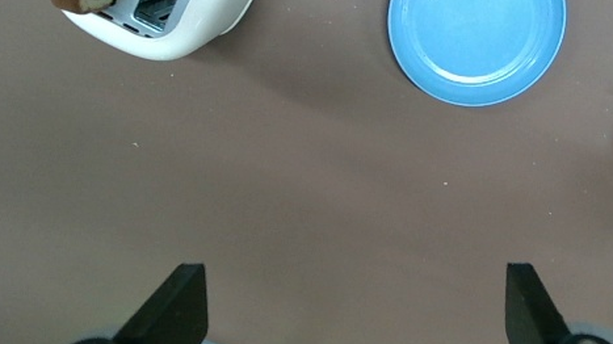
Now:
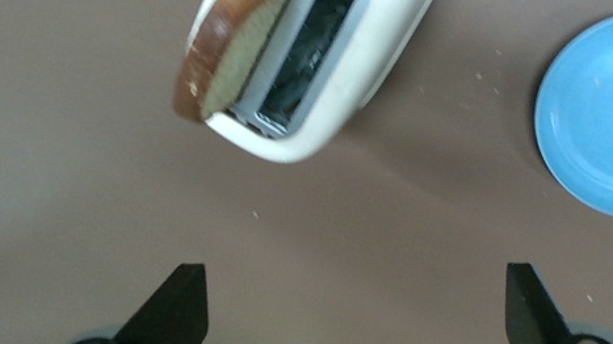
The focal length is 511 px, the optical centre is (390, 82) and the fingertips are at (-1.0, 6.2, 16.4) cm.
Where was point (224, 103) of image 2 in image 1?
[100, 3]
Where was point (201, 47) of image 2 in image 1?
out of view
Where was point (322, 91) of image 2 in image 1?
out of view
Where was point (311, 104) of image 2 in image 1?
[186, 2]
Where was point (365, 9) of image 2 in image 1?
out of view
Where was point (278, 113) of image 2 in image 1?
[154, 19]
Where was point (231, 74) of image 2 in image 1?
out of view
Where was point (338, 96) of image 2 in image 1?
out of view
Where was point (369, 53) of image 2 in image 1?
out of view
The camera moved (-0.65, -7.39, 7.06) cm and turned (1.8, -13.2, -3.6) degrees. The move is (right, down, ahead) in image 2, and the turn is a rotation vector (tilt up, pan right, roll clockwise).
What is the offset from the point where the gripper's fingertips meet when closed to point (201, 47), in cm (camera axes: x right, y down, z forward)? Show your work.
Match in image 1: out of view, so can't triangulate
Estimated depth ~ 28.4 cm
Right of the camera = (x - centre x) * depth / focal length = (201 - 390) * 28.4 / 511 = -10.5 cm
Down from the camera = (y - centre y) * depth / focal length = (47 - 82) * 28.4 / 511 = -1.9 cm
From the fingertips = (right, down, depth) - fingertips = (-10.5, -1.9, 28.4) - (-1.0, 6.2, 16.4) = (-9.5, -8.1, 12.0) cm
Between the fingers? no
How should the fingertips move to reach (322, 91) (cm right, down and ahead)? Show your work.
Match in image 1: out of view, so can't triangulate
Estimated depth ~ 35.8 cm
Right of the camera = (x - centre x) * depth / focal length = (322 - 390) * 35.8 / 511 = -4.8 cm
Down from the camera = (y - centre y) * depth / focal length = (91 - 82) * 35.8 / 511 = 0.6 cm
From the fingertips = (right, down, depth) - fingertips = (-4.8, 0.6, 35.8) - (-1.0, 6.2, 16.4) = (-3.8, -5.6, 19.4) cm
Between the fingers? no
